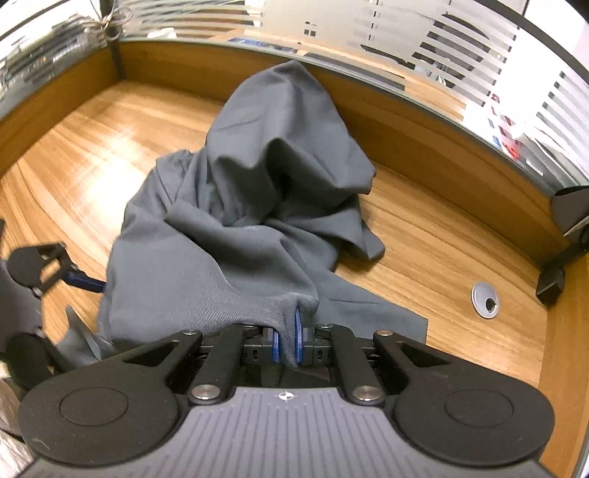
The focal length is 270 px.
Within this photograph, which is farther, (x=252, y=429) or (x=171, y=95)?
(x=171, y=95)

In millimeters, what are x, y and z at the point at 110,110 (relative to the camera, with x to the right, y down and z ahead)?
(-464, -357, 481)

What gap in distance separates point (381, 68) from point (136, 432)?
49.6 centimetres

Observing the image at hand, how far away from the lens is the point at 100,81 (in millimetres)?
518

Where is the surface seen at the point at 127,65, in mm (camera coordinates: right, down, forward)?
(-490, -541, 519)

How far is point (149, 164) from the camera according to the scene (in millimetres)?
397

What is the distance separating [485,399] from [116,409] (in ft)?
0.28

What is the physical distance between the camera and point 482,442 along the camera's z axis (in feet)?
0.12

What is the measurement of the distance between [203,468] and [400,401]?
0.147 feet

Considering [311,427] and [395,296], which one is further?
[395,296]

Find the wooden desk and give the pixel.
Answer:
(460, 257)

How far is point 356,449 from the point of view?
41mm

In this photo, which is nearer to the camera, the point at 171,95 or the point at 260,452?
the point at 260,452

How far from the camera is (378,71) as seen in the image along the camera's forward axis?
14.12 inches

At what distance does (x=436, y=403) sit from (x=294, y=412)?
33 mm

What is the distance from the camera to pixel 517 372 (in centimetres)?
28.4

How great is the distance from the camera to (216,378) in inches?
2.48

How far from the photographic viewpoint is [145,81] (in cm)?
54.1
